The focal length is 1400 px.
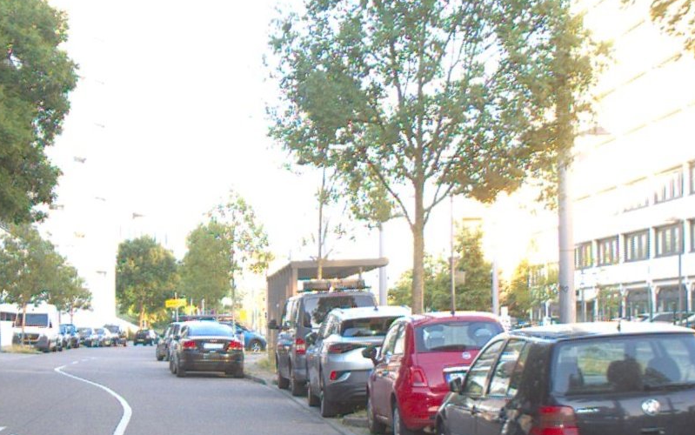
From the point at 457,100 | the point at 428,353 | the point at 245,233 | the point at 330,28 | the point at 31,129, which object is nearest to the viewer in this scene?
the point at 428,353

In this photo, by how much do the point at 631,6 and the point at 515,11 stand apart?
957cm

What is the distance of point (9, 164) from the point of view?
1380 inches

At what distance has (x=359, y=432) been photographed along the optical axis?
61.2 feet

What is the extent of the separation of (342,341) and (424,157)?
2973 mm

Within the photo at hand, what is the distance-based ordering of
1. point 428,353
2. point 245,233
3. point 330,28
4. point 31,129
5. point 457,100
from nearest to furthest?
point 428,353
point 457,100
point 330,28
point 31,129
point 245,233

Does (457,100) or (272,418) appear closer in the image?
(457,100)

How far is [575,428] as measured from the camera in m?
9.80

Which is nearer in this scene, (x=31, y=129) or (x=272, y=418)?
(x=272, y=418)

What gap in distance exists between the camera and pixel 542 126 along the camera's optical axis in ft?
67.8

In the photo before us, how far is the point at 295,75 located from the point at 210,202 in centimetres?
4103

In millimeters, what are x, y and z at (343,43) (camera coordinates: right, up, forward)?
(-69, 2171, 18718)

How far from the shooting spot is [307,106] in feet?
60.8

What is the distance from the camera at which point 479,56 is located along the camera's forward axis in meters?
18.2

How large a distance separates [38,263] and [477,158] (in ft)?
184

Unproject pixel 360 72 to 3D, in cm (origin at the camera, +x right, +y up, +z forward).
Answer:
(16, 181, 1879)

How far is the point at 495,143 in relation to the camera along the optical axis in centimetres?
1841

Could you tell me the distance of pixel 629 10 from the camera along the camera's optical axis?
373 inches

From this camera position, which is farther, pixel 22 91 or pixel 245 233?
pixel 245 233

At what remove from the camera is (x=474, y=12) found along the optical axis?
61.5 ft

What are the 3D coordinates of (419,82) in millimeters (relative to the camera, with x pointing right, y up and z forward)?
(920, 1664, 18521)

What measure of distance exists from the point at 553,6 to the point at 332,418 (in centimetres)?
658

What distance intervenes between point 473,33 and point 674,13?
1023 cm
